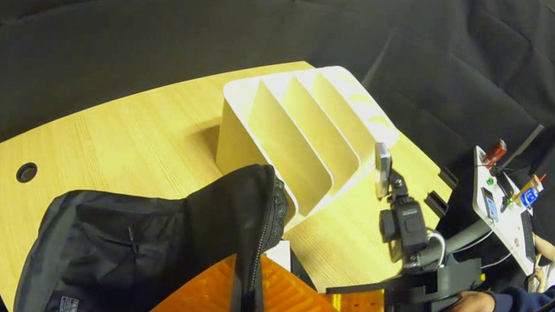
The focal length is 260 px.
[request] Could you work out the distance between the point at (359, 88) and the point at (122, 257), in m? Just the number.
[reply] 0.591
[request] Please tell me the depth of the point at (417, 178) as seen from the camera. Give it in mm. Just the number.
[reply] 658
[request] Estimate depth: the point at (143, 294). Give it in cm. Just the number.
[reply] 24.0
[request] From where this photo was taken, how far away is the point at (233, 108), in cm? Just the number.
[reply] 36.4
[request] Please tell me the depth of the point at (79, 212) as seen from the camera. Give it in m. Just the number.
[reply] 0.276
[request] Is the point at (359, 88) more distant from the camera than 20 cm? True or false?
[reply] true
